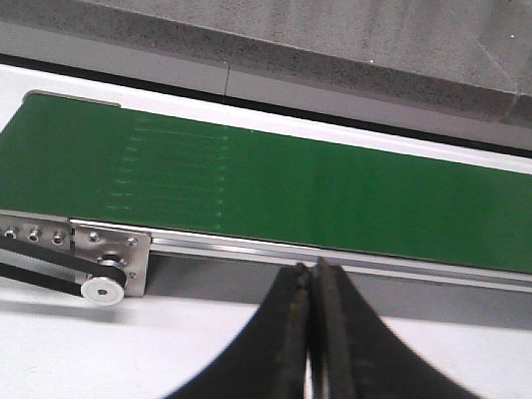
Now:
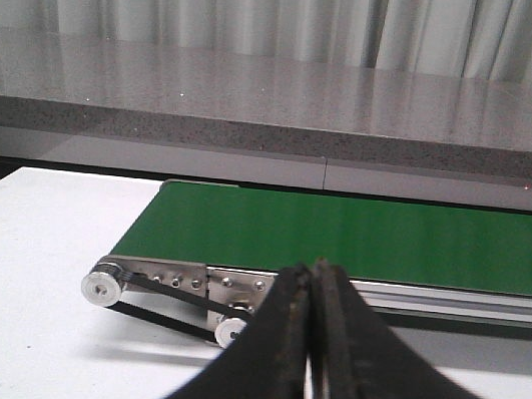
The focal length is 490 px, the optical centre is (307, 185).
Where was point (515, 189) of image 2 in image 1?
[415, 111]
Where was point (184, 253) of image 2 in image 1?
[45, 201]
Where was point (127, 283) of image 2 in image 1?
out of view
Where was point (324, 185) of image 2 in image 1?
[222, 91]
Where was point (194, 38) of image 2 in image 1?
out of view
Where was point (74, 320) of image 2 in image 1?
out of view
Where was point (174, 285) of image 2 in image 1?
[32, 239]
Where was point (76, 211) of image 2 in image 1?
out of view
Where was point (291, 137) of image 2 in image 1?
[189, 37]
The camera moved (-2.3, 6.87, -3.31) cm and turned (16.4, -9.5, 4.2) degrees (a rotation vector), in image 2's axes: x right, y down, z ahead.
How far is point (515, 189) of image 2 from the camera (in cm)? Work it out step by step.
Same point in image 1: (415, 111)
Lens distortion: small
With the camera's turn undone = (415, 111) rotated by (-16.4, 9.5, -4.2) degrees = (503, 241)
Disparity in y = 241 - 189 = 52 px
Pixels from centre = 241 - 185 = 56 px
Depth = (focal length × move down - pixels from centre × move ahead) / disparity = (490 × 6.87 - 56 × (-3.31)) / 52 = (3366.3 - (-185.36)) / 52 = 3551.66 / 52 = 68.3 cm
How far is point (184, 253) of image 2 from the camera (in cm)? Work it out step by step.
Same point in image 1: (45, 201)
Lens distortion: small
With the camera's turn undone = (45, 201) rotated by (-16.4, 9.5, -4.2) degrees = (138, 357)
Disparity in y = 357 - 253 = 104 px
Pixels from centre = 357 - 185 = 172 px
Depth = (focal length × move down - pixels from centre × move ahead) / disparity = (490 × 6.87 - 172 × (-3.31)) / 104 = (3366.3 - (-569.32)) / 104 = 3935.62 / 104 = 37.8 cm
